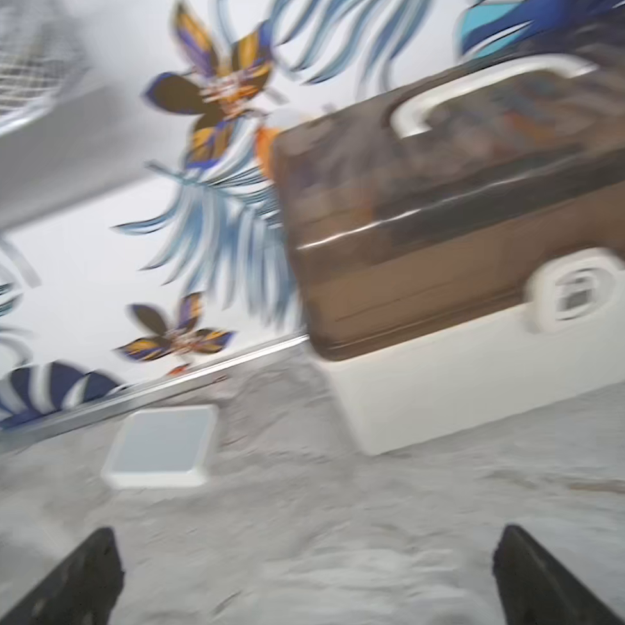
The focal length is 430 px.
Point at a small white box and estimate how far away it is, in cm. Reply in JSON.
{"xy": [165, 437], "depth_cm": 42.3}
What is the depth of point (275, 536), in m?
0.347
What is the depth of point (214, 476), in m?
0.402
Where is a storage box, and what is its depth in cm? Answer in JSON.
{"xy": [541, 216], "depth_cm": 24.7}
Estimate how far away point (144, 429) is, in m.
0.437
